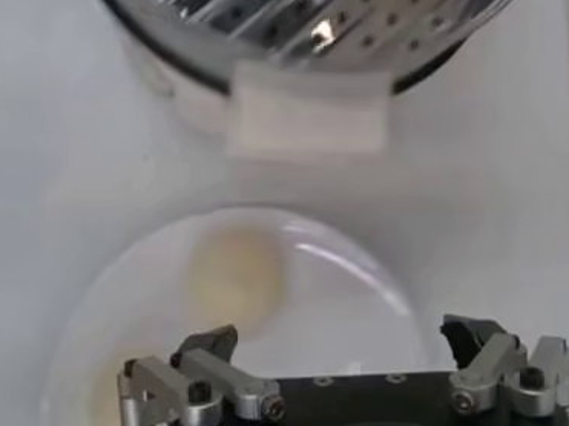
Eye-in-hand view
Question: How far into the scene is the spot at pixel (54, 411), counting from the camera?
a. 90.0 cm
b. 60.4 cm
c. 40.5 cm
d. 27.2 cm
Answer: c.

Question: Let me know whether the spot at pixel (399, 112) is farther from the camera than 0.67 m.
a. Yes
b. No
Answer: b.

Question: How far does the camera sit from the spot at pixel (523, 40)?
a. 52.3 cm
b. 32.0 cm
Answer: a.

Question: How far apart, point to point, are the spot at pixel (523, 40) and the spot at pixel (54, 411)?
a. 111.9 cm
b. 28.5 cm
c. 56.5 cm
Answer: c.

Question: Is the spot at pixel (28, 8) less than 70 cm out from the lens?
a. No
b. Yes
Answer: b.

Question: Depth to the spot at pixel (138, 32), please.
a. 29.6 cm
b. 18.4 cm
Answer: a.

